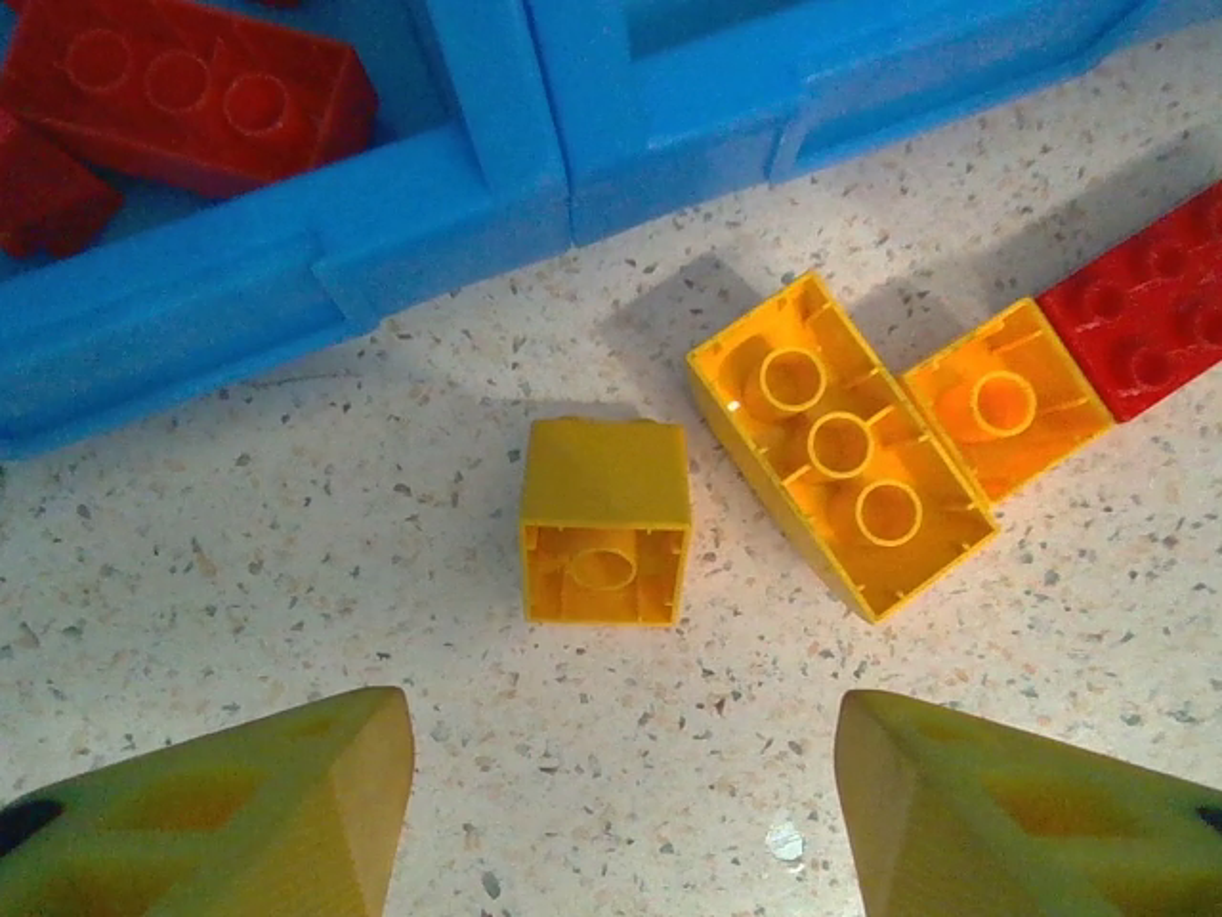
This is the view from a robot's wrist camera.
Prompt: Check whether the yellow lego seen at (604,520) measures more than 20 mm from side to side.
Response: yes

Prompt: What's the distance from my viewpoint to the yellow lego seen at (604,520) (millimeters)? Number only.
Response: 134

